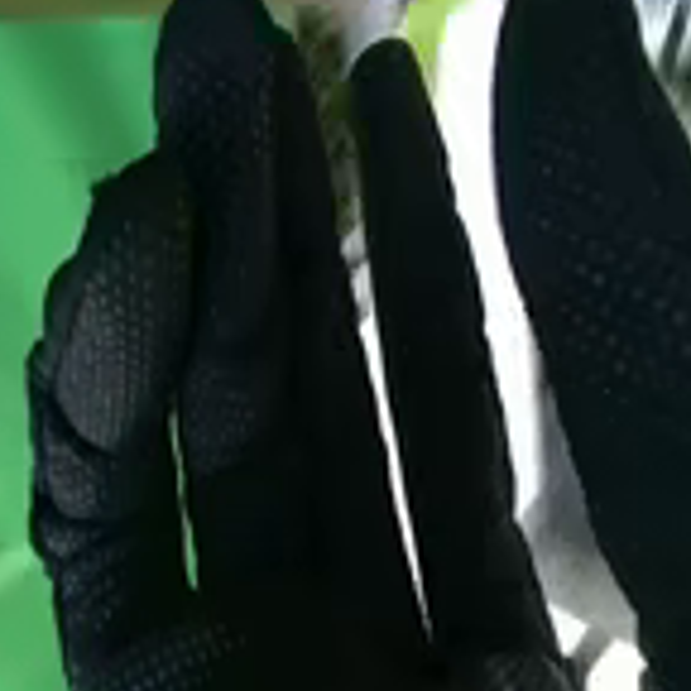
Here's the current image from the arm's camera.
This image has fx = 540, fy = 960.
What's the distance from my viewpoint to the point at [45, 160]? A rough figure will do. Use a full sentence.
The point at [45, 160] has a depth from the camera of 42 inches.
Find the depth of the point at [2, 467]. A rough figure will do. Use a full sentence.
The z-distance from the camera to the point at [2, 467] is 41 inches.
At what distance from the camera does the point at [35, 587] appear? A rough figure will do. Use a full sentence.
The camera is separated from the point at [35, 587] by 43 inches.
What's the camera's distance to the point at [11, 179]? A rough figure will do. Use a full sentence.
The z-distance from the camera to the point at [11, 179] is 41 inches.
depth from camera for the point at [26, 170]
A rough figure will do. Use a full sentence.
Relative to the camera, the point at [26, 170] sits at a depth of 41 inches.
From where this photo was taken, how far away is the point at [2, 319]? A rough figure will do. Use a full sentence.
The photo places the point at [2, 319] at a depth of 41 inches.
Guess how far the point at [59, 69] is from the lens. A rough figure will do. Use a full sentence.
In camera coordinates, the point at [59, 69] has a depth of 42 inches.
